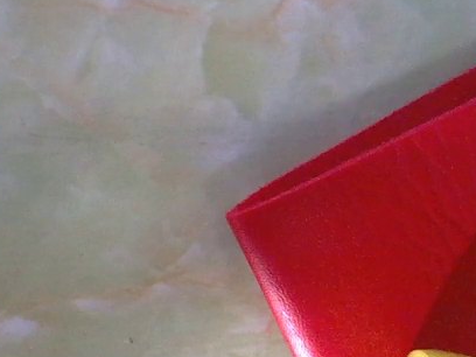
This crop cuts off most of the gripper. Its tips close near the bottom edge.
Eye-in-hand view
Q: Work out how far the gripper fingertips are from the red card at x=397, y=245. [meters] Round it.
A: 0.05 m.
